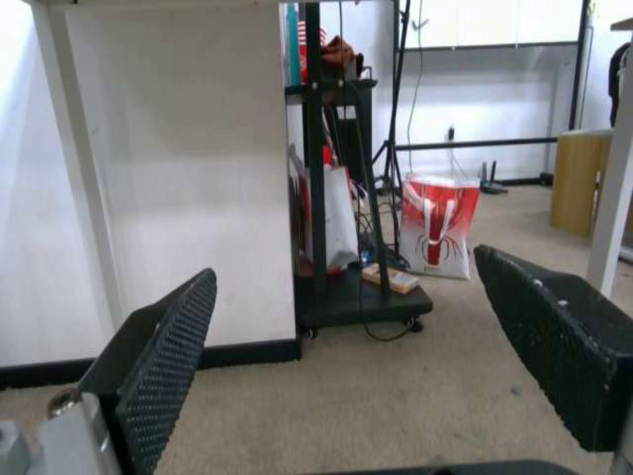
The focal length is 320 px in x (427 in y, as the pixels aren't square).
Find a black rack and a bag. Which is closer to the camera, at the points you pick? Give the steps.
Black rack: pixel (328, 301), depth ≈ 101.1 cm
Bag: pixel (438, 205), depth ≈ 127.4 cm
Comparison: 101.1 < 127.4
Closer to the camera: black rack
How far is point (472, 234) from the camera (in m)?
1.828
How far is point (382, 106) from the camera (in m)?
2.759
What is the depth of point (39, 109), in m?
0.721
